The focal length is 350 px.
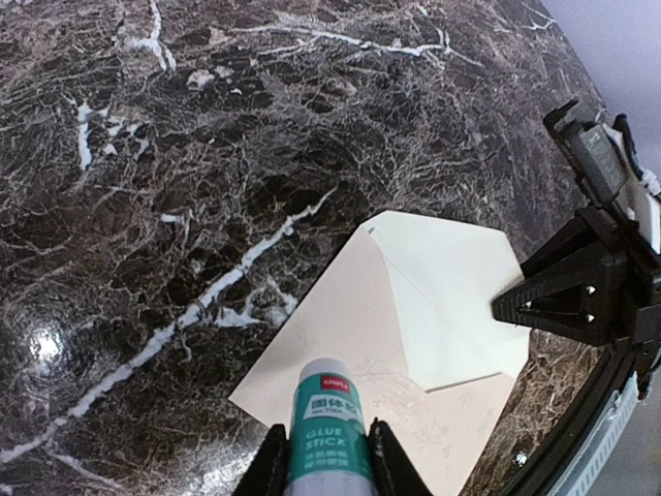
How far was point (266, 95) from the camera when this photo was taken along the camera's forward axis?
187 mm

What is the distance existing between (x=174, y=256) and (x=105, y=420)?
83 millimetres

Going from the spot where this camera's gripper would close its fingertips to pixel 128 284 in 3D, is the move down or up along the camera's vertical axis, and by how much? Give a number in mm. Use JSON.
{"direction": "up", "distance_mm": 38}

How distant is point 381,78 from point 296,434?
222 millimetres

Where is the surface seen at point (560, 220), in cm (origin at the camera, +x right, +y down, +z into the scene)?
(21.9, -2.7, 27.5)

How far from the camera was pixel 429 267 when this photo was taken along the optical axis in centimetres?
20.3

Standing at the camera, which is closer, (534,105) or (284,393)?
(284,393)

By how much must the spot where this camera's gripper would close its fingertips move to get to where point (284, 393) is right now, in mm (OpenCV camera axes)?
(-20, 14, 65)

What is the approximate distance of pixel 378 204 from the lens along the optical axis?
0.655 feet

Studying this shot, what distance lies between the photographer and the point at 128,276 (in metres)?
0.14

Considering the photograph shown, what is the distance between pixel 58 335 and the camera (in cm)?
12.5

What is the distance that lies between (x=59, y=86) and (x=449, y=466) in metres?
0.32

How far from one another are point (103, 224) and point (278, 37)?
15.5 centimetres

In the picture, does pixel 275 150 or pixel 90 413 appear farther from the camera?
pixel 275 150

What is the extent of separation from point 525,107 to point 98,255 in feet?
1.21

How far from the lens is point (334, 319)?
0.17 meters

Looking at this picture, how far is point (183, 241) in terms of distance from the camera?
0.510 ft

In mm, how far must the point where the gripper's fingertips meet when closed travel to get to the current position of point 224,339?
78

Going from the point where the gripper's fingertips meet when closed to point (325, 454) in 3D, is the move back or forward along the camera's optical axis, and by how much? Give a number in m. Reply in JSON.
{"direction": "back", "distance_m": 0.019}

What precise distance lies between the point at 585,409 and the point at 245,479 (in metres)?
0.34

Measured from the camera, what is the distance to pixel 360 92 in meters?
0.21

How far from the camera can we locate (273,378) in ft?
0.52

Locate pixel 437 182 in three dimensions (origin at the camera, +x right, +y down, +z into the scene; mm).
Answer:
(76, -44, 221)

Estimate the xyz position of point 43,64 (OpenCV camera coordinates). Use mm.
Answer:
(-159, -105, 140)

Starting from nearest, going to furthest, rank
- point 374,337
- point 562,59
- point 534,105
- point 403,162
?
point 374,337 < point 403,162 < point 534,105 < point 562,59

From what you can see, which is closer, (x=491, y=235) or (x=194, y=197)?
(x=194, y=197)

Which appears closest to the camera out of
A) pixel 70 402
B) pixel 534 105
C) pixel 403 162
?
pixel 70 402
